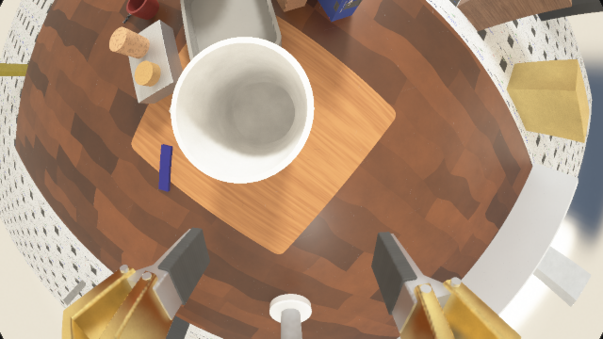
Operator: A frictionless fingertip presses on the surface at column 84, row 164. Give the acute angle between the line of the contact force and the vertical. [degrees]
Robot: 0
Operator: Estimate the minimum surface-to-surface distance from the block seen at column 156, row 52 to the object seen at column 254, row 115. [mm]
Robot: 82
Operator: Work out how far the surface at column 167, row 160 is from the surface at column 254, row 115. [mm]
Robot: 163
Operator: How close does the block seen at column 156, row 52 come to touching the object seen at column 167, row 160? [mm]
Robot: 70
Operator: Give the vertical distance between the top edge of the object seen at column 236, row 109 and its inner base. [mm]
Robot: 165
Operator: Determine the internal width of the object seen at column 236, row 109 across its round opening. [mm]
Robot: 96
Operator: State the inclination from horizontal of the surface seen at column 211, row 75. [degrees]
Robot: 90
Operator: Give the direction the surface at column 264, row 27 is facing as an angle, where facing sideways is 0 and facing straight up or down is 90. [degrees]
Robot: 90
